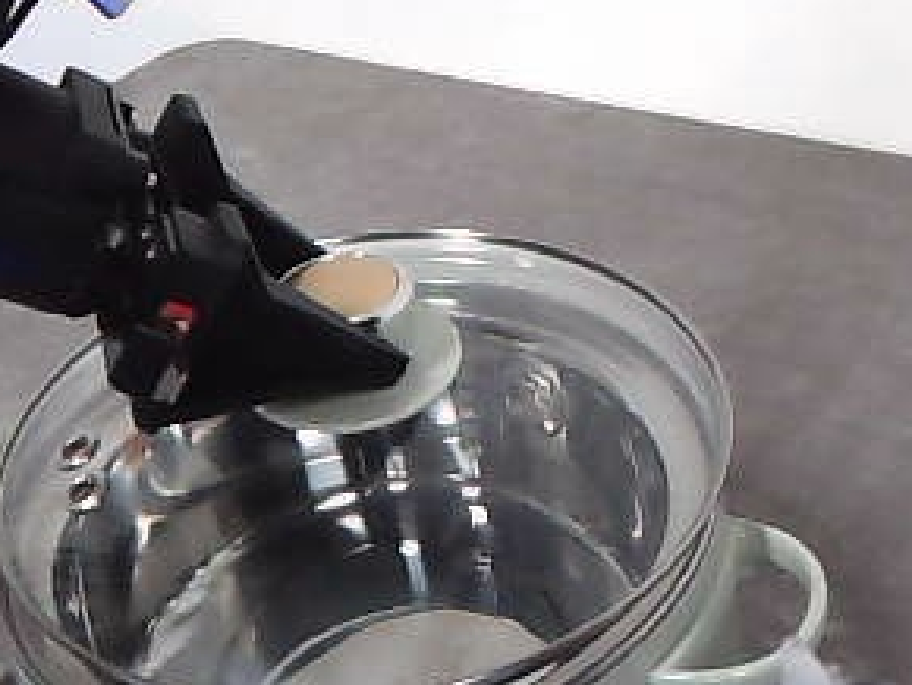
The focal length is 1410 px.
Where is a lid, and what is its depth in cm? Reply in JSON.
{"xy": [237, 589], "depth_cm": 55.7}
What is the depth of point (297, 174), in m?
0.93
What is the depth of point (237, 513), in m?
0.55
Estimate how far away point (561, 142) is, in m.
0.92
